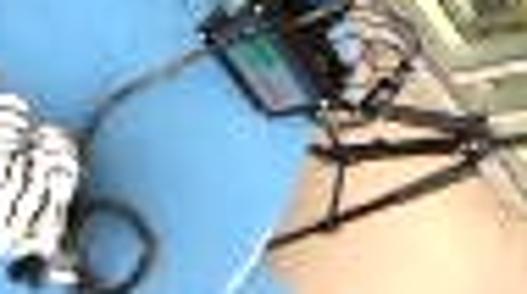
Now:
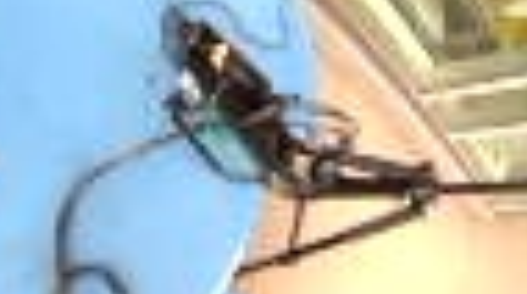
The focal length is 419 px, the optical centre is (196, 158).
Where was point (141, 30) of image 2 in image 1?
out of view
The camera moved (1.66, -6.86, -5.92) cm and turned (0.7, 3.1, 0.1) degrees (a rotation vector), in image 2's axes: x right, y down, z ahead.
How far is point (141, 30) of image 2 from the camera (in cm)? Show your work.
Same point in image 1: out of view, so can't triangulate
Estimated depth ~ 49.8 cm
